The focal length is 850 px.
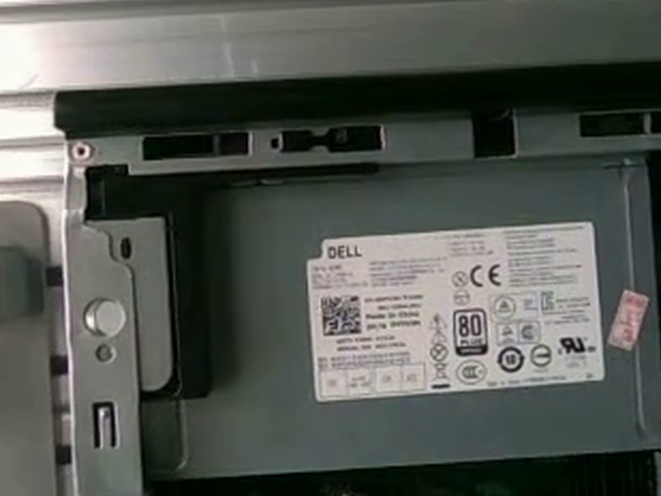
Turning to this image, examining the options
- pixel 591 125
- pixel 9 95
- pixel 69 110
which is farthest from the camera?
pixel 9 95

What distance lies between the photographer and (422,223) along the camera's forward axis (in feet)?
0.747

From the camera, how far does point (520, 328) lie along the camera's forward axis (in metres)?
0.231

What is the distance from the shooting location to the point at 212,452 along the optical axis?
22.2 centimetres

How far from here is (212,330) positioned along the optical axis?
22.2cm

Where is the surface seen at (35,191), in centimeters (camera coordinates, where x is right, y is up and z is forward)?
(-13.2, 2.5, 37.0)

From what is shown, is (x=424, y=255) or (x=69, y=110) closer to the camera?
(x=69, y=110)

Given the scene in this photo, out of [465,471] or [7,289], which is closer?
[7,289]

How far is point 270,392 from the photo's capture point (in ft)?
0.734

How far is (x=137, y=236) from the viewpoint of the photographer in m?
0.208

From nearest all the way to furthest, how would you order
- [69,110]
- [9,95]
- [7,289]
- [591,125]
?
[69,110] < [591,125] < [7,289] < [9,95]

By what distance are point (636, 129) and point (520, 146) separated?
1.22 inches

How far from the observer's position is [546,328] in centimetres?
23.1

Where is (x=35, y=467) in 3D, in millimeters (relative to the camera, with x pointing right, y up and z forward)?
(-130, -96, 366)

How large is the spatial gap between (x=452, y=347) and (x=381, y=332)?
1.9cm

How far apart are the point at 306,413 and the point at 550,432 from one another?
6.5 centimetres

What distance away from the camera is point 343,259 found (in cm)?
22.6

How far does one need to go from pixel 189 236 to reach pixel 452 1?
8.82 inches

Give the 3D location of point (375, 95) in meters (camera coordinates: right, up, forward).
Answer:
(0.011, 0.039, 0.214)

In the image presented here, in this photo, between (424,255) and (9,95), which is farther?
(9,95)

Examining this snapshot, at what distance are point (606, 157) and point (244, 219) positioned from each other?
9.8cm

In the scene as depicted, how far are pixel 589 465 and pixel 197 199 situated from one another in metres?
0.236

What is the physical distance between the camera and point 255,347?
0.732 ft
